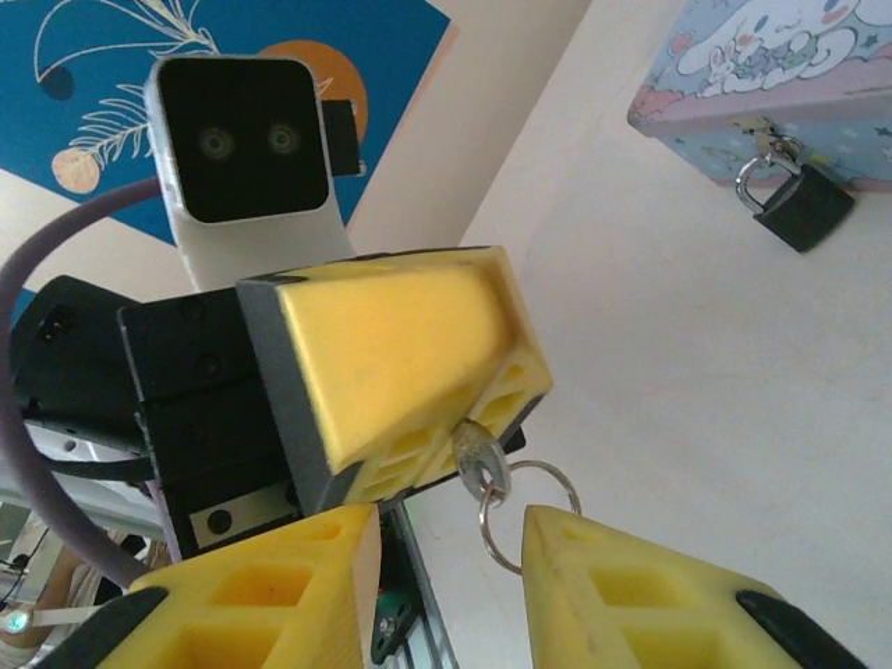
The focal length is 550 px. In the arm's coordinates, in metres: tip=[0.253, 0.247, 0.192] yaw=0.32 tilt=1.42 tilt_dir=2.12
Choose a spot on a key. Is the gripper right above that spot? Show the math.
Key: pixel (474, 453)
Going straight down, the gripper lands: right of the image
Gap right in the image ≈ 0.007 m (as if seen from straight overhead; perspective puts the point's pixel left of the landing spot)
Gap up in the image ≈ 0.011 m
Image right, in the arm's axes = (cos(yaw), sin(yaw)) = (cos(0.32), sin(0.32)) = (0.949, 0.315)
Image up, in the arm's axes = (-sin(yaw), cos(yaw)) = (-0.315, 0.949)
Move = gap right * image right + gap up * image up = 0.007 * (0.949, 0.315) + 0.011 * (-0.315, 0.949) = (0.003, 0.013) m
Target = tip + move = (0.253, 0.247) + (0.003, 0.013) = (0.256, 0.260) m
Distance to move = sqrt(0.003^2 + 0.013^2) = 0.013 m
Lined up (within 0.02 m)? 0.013 < 0.02, so yes
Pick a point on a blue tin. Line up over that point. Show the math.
Blue tin: pixel (781, 84)
Going straight down, the gripper lands: right of the image
Gap right in the image ≈ 0.087 m (as if seen from straight overhead; perspective puts the point's pixel left of the landing spot)
Gap up in the image ≈ 0.188 m
Image right, in the arm's axes = (cos(yaw), sin(yaw)) = (cos(0.32), sin(0.32)) = (0.949, 0.315)
Image up, in the arm's axes = (-sin(yaw), cos(yaw)) = (-0.315, 0.949)
Move = gap right * image right + gap up * image up = 0.087 * (0.949, 0.315) + 0.188 * (-0.315, 0.949) = (0.023, 0.206) m
Target = tip + move = (0.253, 0.247) + (0.023, 0.206) = (0.276, 0.453) m
Distance to move = sqrt(0.023^2 + 0.206^2) = 0.207 m
Lined up before the move (within 0.02 m)? 0.207 >= 0.02, so no
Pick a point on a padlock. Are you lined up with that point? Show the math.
Padlock: pixel (788, 206)
Going straight down, the gripper lands: right of the image
Gap right in the image ≈ 0.055 m (as if seen from straight overhead; perspective puts the point's pixel left of the landing spot)
Gap up in the image ≈ 0.184 m
Image right, in the arm's axes = (cos(yaw), sin(yaw)) = (cos(0.32), sin(0.32)) = (0.949, 0.315)
Image up, in the arm's axes = (-sin(yaw), cos(yaw)) = (-0.315, 0.949)
Move = gap right * image right + gap up * image up = 0.055 * (0.949, 0.315) + 0.184 * (-0.315, 0.949) = (-0.006, 0.192) m
Target = tip + move = (0.253, 0.247) + (-0.006, 0.192) = (0.247, 0.439) m
Distance to move = sqrt((-0.006)^2 + 0.192^2) = 0.192 m
Lined up (within 0.02 m)? 0.192 >= 0.02, so no
